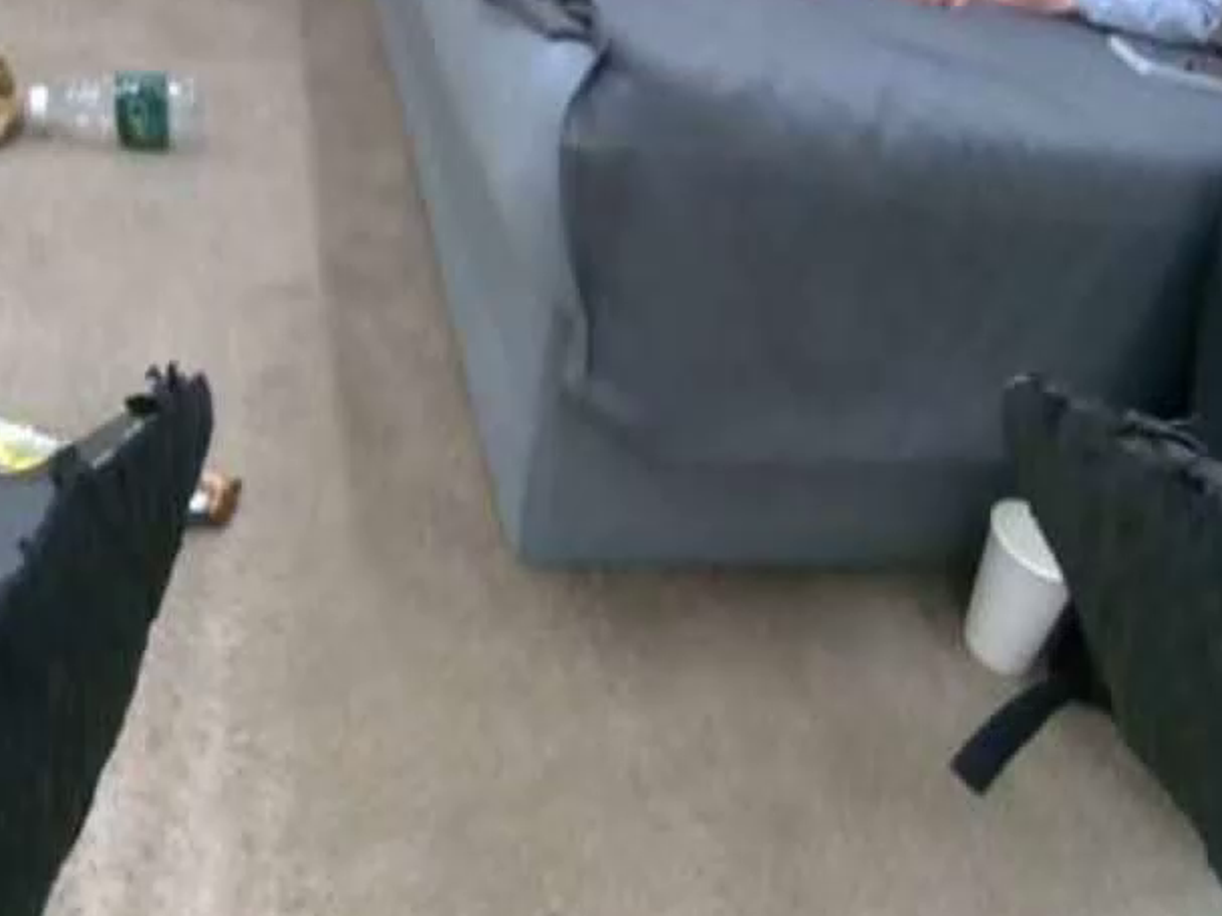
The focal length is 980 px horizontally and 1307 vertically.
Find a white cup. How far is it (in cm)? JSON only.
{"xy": [1017, 602], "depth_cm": 72.0}
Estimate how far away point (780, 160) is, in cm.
57.1
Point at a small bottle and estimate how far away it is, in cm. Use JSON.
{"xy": [131, 109], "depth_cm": 108.9}
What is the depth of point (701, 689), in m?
0.683
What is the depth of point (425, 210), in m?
1.082
